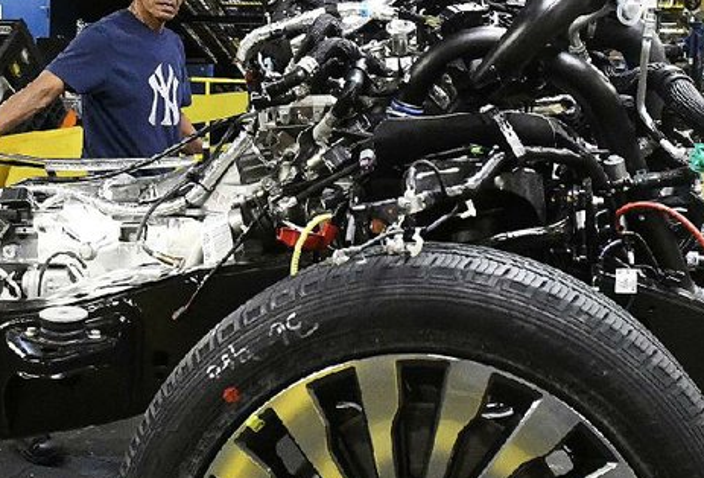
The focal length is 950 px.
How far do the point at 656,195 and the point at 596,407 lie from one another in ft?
3.31

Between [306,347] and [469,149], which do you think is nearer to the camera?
[306,347]

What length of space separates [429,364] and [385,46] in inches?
42.0

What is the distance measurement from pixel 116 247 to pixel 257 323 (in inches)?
40.5

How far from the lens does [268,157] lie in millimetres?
2565

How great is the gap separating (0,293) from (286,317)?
1.18m

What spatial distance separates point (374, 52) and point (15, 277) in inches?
42.3

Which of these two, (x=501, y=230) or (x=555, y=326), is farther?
(x=501, y=230)

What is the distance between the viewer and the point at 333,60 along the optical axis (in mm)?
2132

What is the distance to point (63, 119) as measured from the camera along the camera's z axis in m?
5.68

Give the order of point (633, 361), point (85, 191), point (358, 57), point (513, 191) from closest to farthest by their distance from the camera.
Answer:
point (633, 361) < point (513, 191) < point (358, 57) < point (85, 191)

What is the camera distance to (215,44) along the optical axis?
849 cm

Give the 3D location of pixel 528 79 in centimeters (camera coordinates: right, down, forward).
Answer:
(40, -36, 211)

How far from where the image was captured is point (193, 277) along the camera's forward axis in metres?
2.01

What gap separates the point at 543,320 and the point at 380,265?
0.29 metres

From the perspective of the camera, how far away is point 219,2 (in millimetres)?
7846

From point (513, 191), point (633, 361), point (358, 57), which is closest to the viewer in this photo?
point (633, 361)

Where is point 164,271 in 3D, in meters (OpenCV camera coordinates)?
(-0.44, 0.08, 2.34)

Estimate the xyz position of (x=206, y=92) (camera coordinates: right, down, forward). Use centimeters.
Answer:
(-125, -127, 833)

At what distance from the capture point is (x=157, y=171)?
3.31 metres

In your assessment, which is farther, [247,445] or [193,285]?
[193,285]

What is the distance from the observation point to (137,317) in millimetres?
2045

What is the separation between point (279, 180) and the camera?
7.11 feet
